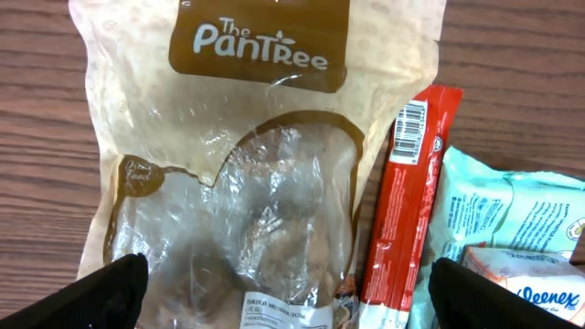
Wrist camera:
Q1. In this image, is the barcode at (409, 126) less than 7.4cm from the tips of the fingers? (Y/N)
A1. N

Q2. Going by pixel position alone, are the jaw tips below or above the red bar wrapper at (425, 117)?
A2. Below

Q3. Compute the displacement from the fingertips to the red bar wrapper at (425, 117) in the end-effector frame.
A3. Right 6.8cm; up 3.0cm; forward 7.3cm

